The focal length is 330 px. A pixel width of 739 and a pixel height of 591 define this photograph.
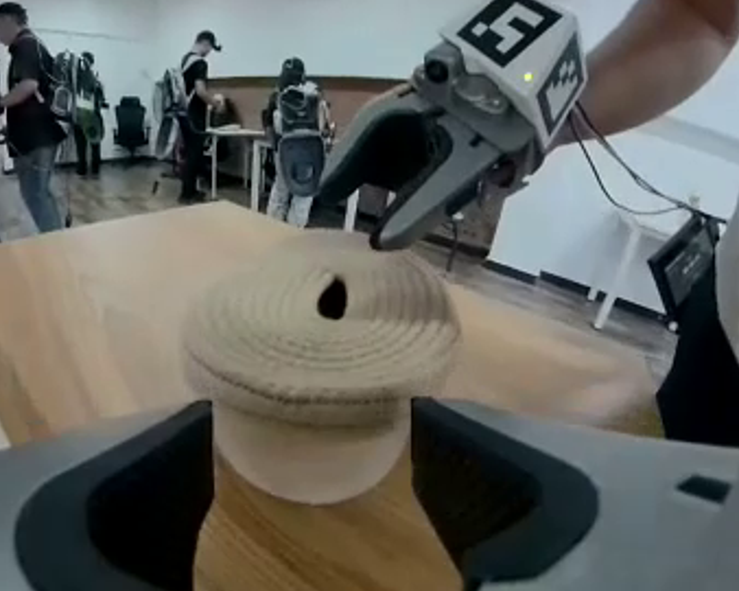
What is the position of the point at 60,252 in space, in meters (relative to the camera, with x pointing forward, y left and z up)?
(0.340, 0.432, 0.046)

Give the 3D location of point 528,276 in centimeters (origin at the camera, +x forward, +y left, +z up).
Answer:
(270.4, -132.6, 13.0)

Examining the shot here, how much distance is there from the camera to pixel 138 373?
8.91 inches

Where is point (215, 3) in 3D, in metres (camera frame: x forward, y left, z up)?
(2.981, 1.906, 3.820)

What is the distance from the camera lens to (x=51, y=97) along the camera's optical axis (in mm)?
1066

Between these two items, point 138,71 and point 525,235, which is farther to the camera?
point 138,71

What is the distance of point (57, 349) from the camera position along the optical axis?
8.37 inches

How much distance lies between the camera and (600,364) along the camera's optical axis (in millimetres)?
360

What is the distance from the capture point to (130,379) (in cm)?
21.9

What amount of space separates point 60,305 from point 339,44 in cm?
340.9

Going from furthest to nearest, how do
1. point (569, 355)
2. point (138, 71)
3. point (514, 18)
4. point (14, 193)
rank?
1. point (138, 71)
2. point (14, 193)
3. point (569, 355)
4. point (514, 18)

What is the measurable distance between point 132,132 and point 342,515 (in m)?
6.053

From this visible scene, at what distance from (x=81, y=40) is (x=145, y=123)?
1692 mm

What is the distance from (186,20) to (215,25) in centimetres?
78.6

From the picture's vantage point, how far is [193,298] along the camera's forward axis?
333 millimetres

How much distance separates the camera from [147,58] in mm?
3691

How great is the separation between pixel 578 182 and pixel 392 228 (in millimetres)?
2738

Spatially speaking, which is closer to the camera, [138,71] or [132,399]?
[132,399]

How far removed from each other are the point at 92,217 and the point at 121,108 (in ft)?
9.978

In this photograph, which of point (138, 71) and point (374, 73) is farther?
point (138, 71)

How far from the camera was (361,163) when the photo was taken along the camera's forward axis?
23.2 centimetres

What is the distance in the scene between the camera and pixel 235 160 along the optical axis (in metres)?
3.939

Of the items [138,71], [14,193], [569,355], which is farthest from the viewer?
[138,71]
